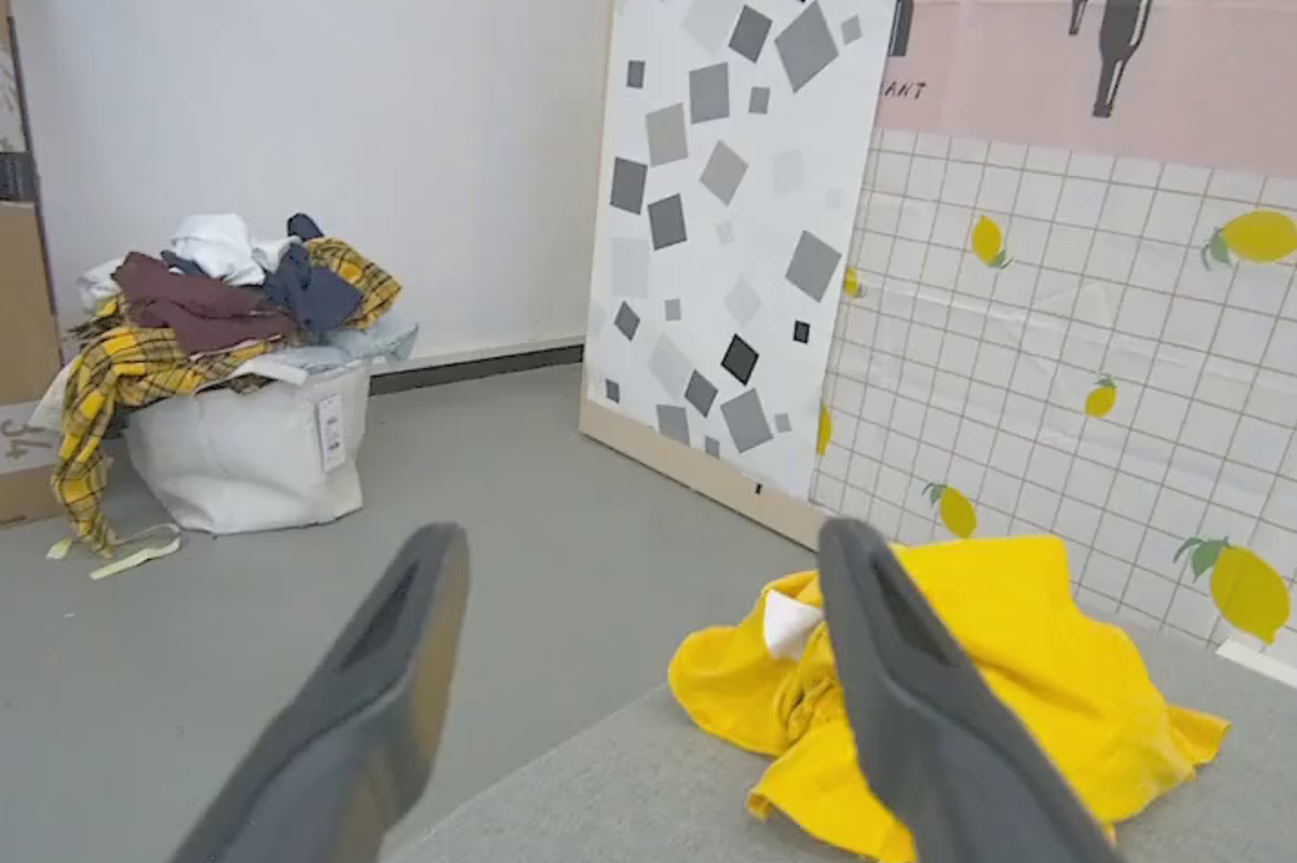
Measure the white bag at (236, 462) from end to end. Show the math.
Physical size: about 33.7 cm
Edges: (143, 480), (362, 438)
Apparent size = sqrt((362 - 143)^2 + (480 - 438)^2) = 223 px
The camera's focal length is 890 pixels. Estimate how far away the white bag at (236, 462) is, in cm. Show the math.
Depth = focal length * physical size / apparent size = 890 * 33.7 / 223 = 134.5 cm
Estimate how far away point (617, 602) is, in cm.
126.9
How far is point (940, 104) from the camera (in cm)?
108.3
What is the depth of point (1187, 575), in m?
0.991
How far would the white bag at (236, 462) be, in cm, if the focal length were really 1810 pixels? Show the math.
Depth = focal length * physical size / apparent size = 1810 * 33.7 / 223 = 273.5 cm
